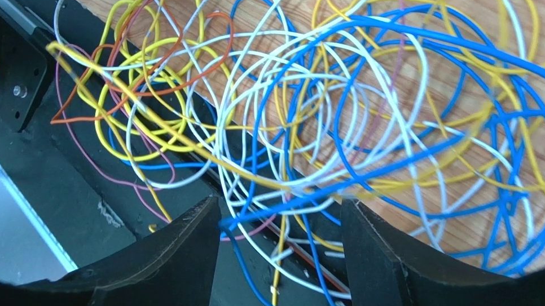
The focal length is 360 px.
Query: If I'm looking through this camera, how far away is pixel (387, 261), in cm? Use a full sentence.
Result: The distance between the lens and pixel (387, 261) is 8.1 cm.
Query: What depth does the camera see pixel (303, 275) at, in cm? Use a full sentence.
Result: The estimated depth of pixel (303, 275) from the camera is 18.8 cm.
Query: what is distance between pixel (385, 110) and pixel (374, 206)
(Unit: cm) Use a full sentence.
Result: A string stretched from pixel (385, 110) to pixel (374, 206) would measure 4.6 cm.
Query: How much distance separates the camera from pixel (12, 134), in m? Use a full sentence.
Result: The distance from the camera to pixel (12, 134) is 0.315 m.
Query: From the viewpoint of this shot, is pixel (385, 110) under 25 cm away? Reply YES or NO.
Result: YES.
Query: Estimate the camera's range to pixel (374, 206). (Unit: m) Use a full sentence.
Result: The estimated depth of pixel (374, 206) from the camera is 0.173 m.
